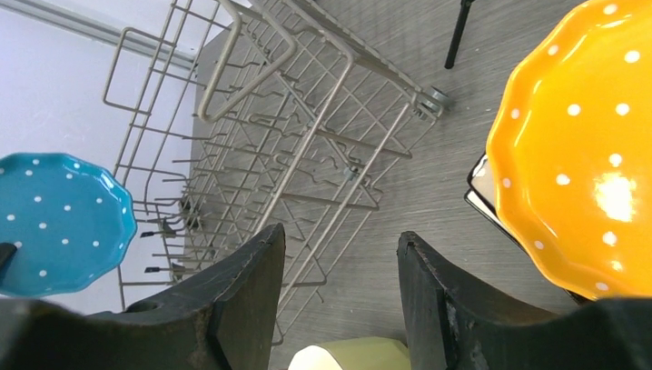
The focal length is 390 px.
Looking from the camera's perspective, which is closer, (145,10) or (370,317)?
(370,317)

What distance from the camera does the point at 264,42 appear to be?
689 millimetres

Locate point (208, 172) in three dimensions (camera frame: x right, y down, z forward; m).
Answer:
(-0.232, -0.025, 0.792)

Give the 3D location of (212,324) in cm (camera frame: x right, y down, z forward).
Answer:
(-2.0, 2.5, 7.1)

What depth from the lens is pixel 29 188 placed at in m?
0.518

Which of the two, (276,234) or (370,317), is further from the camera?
(370,317)

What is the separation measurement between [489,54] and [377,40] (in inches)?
6.32

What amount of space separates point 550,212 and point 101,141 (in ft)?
2.824

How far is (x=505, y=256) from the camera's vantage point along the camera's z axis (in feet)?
1.077

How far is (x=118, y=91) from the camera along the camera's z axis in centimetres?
87.9

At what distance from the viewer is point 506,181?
269 mm

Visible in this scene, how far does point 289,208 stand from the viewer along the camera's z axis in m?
0.576

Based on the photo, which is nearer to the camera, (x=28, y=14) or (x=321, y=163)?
(x=321, y=163)

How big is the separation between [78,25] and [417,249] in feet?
3.112

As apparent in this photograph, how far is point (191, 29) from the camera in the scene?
2.864 ft

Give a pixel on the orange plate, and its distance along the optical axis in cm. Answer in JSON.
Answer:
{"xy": [623, 146], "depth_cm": 22.7}

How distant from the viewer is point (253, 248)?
12.0cm

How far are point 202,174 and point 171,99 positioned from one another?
0.254m
